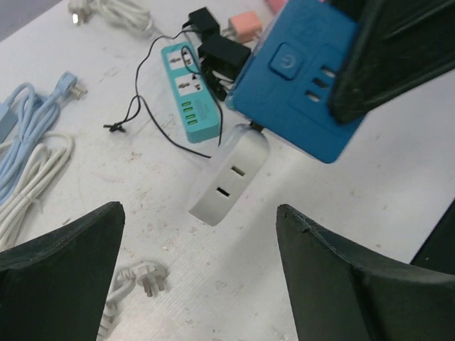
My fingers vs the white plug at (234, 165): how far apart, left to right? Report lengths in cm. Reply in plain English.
The left/right displacement of the white plug at (234, 165) relative to the tool tip is 1.7 cm to the right.

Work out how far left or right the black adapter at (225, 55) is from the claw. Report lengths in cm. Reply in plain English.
The left/right displacement of the black adapter at (225, 55) relative to the tool tip is 2.4 cm to the right.

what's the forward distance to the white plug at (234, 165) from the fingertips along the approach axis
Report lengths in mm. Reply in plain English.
The remaining forward travel before the fingers are even with the white plug at (234, 165) is 17 mm.

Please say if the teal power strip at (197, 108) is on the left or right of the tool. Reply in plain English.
With the gripper as reference, the teal power strip at (197, 108) sits to the left.

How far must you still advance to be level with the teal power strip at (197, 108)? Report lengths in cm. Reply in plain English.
The axial distance from the jaws to the teal power strip at (197, 108) is 25.6 cm.

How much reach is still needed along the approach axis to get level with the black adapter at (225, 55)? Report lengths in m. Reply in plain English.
Along the gripper's pointing direction, the black adapter at (225, 55) lies ahead of the fingertips by 0.340 m.

